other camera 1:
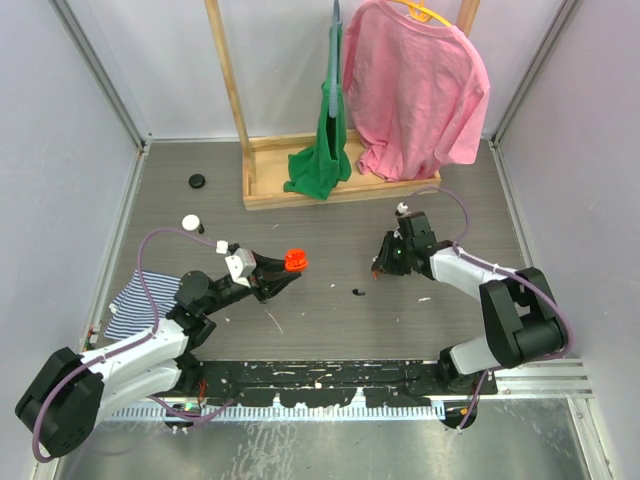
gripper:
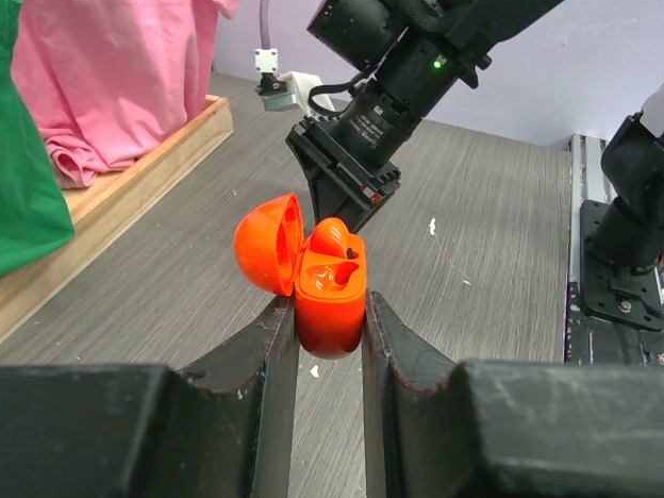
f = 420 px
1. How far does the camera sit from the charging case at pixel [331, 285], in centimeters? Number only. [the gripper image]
12.3
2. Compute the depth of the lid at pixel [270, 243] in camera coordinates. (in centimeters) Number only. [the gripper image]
11.3
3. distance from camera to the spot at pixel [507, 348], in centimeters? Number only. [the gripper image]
36.7
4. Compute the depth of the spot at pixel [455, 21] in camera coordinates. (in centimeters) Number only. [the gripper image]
27.7
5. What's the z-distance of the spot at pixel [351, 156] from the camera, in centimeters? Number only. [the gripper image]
34.4
